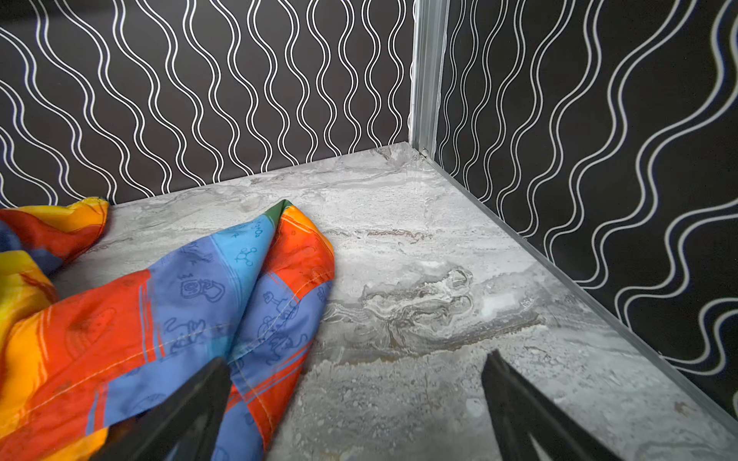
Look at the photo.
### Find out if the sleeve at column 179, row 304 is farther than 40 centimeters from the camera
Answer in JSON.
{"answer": false}

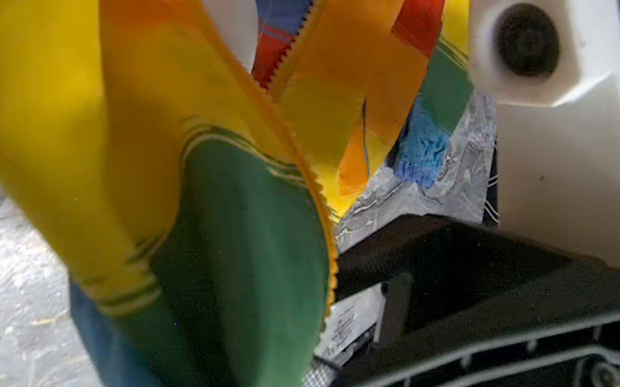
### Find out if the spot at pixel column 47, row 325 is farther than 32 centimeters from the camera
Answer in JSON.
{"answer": false}

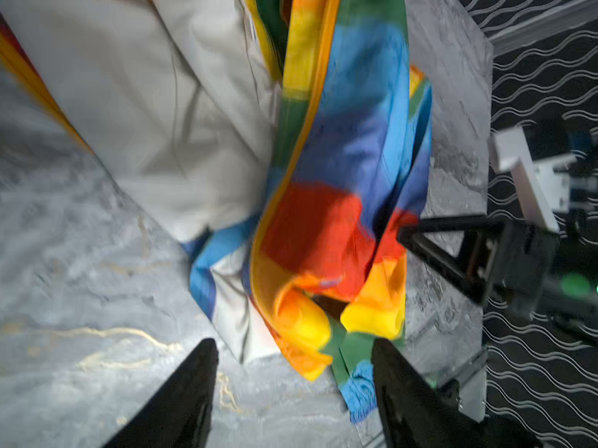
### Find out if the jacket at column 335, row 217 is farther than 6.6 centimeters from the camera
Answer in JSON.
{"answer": true}

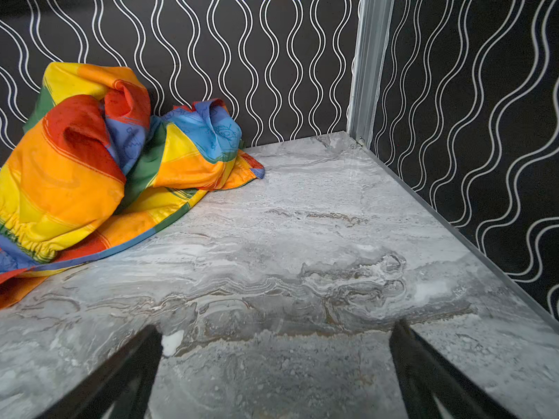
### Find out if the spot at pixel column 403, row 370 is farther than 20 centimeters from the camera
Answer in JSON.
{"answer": false}

